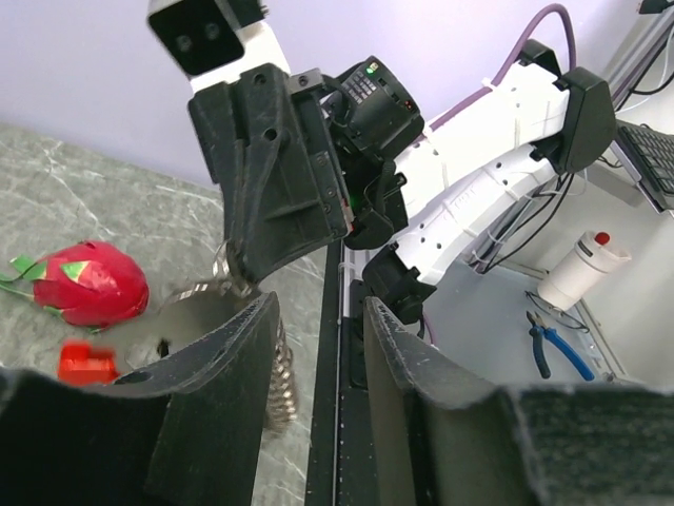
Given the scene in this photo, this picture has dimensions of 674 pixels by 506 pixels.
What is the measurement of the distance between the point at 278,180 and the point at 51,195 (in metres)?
0.549

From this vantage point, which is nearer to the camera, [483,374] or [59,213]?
[59,213]

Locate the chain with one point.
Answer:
[280,370]

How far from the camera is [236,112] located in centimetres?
21.9

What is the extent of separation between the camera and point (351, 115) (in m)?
0.294

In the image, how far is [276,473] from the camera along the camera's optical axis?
42.8 cm

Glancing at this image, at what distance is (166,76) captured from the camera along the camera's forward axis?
2.205 feet

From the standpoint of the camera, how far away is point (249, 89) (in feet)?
0.711

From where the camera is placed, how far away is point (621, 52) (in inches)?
25.11

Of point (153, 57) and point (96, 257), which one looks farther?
point (153, 57)

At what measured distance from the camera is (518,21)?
60.5 cm

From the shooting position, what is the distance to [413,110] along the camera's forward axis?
0.982 ft

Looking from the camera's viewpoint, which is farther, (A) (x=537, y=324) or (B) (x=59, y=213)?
(A) (x=537, y=324)

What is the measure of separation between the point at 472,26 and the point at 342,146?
0.444 meters

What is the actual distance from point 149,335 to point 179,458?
0.479m

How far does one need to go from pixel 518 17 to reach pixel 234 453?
0.709 metres

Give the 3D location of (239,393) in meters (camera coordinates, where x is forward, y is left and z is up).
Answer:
(0.092, 0.022, -0.031)

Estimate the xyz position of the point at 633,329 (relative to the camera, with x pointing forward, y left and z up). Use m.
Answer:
(0.982, -0.718, -0.178)
